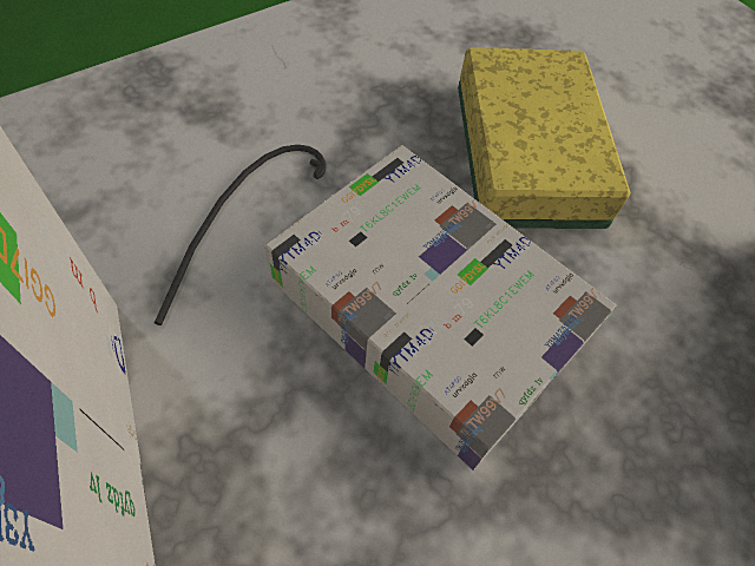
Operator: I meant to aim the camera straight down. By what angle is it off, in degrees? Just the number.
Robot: 31
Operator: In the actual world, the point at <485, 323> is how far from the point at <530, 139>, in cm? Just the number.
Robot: 10.4
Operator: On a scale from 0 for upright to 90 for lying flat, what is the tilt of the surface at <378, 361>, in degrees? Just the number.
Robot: 0
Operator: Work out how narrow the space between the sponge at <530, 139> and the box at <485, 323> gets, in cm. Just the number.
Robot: 1.0
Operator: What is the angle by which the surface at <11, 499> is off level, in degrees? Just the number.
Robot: 90
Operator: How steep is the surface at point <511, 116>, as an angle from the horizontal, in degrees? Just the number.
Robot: 0
